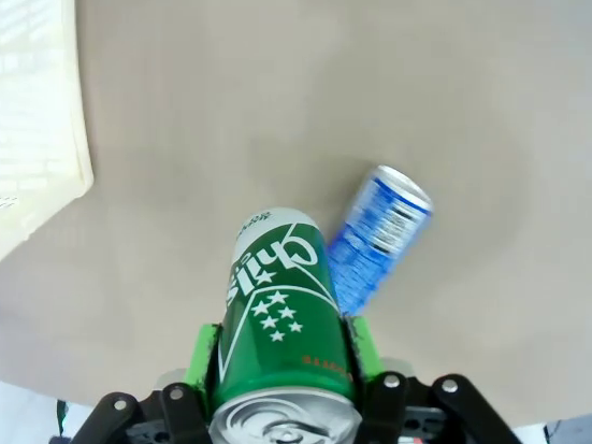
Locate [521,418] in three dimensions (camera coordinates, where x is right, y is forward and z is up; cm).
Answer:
(32.6, 43.9, -28.0)

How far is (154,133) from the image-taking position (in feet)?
0.976

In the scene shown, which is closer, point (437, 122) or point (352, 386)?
point (352, 386)

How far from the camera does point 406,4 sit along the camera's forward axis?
0.245m

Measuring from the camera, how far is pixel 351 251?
11.04 inches

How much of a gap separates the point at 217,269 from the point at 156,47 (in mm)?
200

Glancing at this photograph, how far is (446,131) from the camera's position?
0.284 metres

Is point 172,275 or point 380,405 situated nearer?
point 380,405

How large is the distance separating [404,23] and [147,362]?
0.433 m

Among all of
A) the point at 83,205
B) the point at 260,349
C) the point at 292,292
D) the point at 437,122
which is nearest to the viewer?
the point at 260,349

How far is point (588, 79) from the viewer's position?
0.819 ft

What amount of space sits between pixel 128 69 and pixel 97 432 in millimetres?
271

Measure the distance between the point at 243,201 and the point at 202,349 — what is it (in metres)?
0.194

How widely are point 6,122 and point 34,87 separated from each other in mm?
41

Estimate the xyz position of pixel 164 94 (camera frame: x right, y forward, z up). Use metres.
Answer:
(-0.103, 0.284, 0.102)

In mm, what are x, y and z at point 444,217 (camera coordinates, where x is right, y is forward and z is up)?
(127, 315, 4)

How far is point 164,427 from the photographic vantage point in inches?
4.05

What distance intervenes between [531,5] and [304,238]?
25.9cm

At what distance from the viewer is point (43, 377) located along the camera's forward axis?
1.495ft

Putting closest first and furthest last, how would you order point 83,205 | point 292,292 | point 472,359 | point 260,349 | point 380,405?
point 380,405
point 260,349
point 292,292
point 83,205
point 472,359

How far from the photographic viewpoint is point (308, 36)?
0.260 m

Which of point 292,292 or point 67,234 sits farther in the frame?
point 67,234

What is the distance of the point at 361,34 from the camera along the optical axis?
0.845 ft
